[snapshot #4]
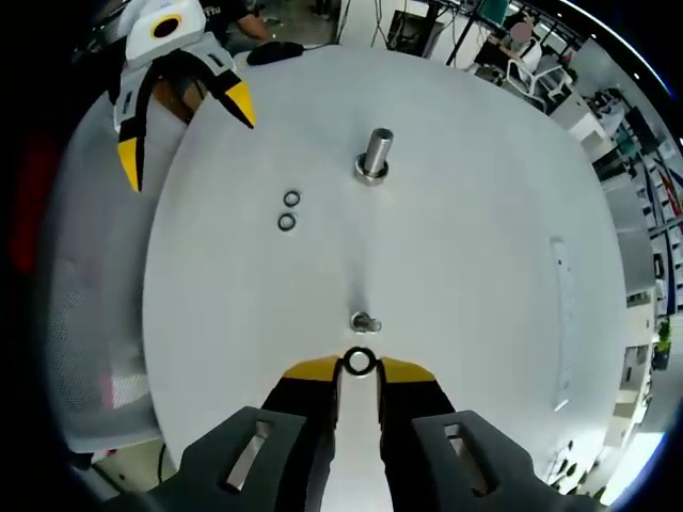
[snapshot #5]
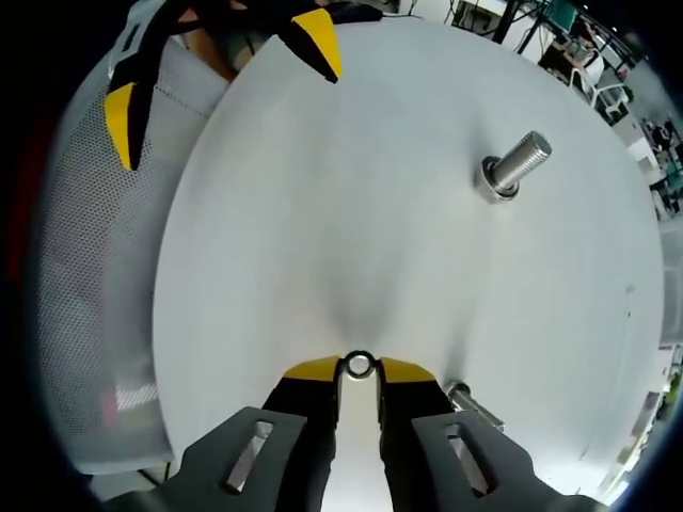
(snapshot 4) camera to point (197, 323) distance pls 179 millimetres
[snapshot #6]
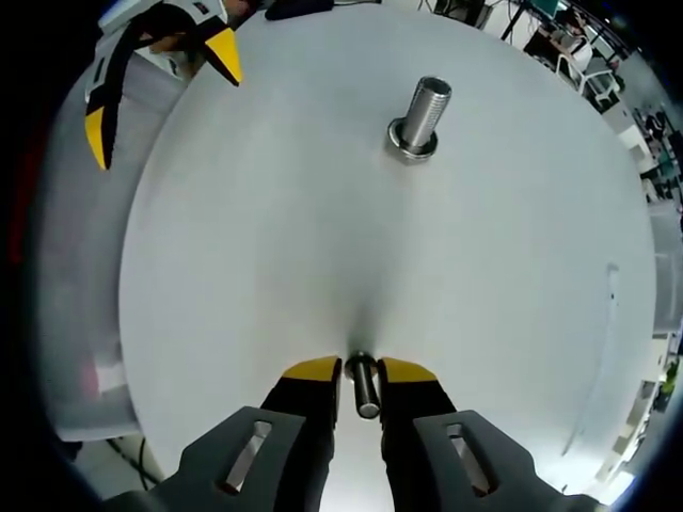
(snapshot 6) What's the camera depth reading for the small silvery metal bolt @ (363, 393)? 87 millimetres
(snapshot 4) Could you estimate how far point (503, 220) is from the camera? 250 millimetres
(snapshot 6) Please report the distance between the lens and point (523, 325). 137 millimetres
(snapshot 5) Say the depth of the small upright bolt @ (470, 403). 98 millimetres
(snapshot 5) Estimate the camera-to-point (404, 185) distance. 145 millimetres
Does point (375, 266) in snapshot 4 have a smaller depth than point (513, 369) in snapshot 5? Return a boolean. False
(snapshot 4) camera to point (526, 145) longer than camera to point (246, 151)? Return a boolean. True
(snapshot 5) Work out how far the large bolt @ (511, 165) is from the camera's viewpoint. 107 millimetres
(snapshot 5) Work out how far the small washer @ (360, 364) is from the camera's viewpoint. 121 millimetres
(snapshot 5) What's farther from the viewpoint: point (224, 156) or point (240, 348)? Point (224, 156)
